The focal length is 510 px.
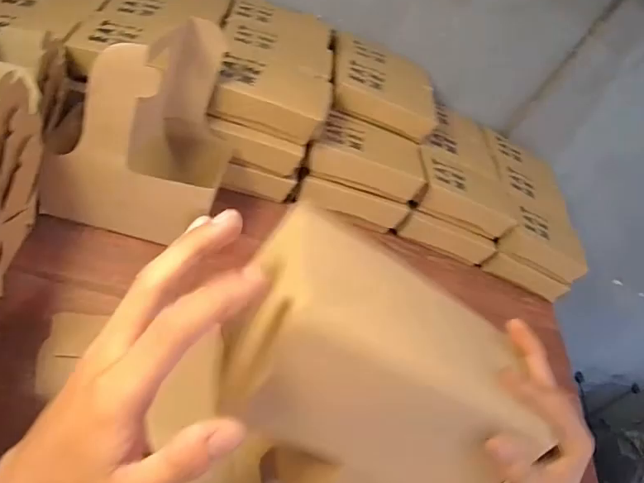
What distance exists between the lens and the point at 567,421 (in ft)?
0.895

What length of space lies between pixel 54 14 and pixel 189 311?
19.53 inches

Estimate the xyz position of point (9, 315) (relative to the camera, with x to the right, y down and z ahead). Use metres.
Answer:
(-0.298, 0.062, 0.418)

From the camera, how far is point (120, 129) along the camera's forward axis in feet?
1.371

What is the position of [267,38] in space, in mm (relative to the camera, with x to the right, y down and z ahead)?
(-64, -265, 620)

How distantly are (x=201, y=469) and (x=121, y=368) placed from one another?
52 mm

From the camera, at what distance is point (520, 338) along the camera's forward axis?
0.308m

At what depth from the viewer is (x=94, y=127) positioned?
0.408 m

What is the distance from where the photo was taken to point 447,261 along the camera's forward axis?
2.353 ft

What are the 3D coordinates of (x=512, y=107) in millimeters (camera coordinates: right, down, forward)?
(323, -234, 801)

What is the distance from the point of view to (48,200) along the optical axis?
1.538ft

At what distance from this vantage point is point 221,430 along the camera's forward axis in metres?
0.187

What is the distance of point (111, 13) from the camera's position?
538 millimetres

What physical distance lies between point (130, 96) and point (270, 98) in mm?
175

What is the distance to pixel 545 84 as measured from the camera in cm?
77.1
